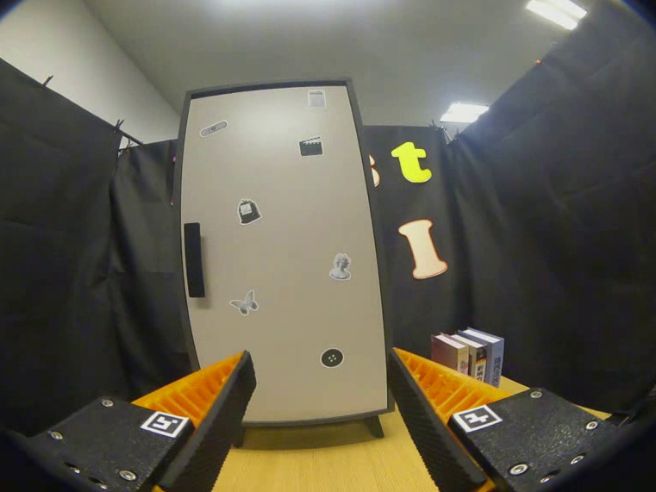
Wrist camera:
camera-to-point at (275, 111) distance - 0.498 m
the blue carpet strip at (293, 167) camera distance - Not in view
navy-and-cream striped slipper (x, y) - Not visible
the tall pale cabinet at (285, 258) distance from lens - 0.469 m
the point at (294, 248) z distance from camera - 0.473 m
